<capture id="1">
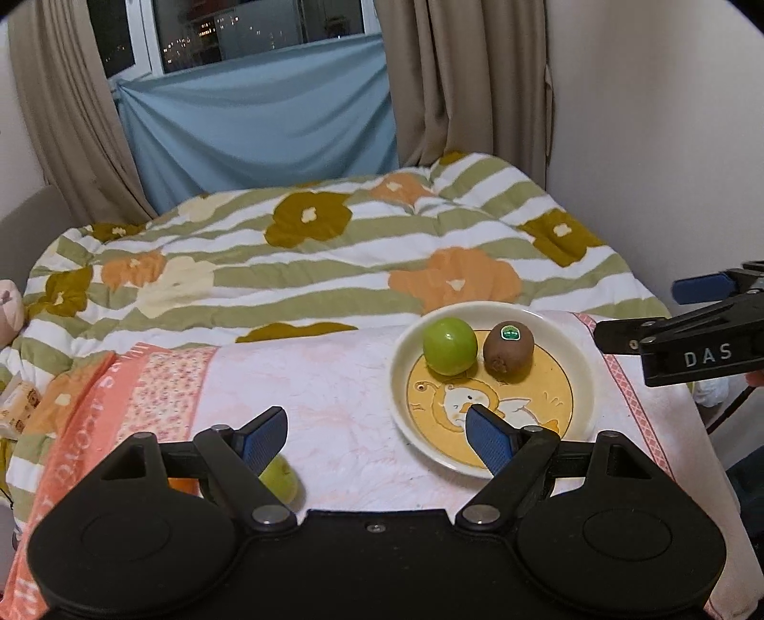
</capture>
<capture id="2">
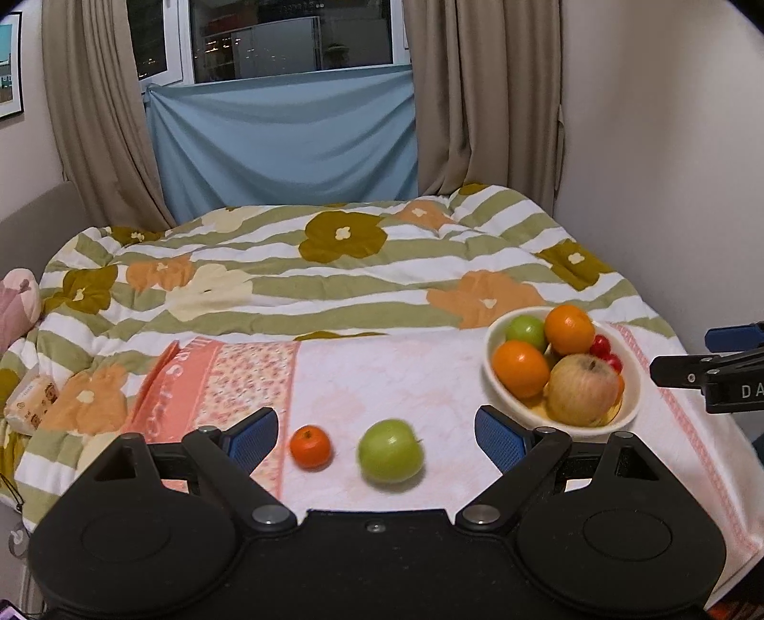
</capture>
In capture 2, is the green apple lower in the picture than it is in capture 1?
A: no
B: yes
B: yes
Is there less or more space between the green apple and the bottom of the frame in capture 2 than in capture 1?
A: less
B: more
A: less
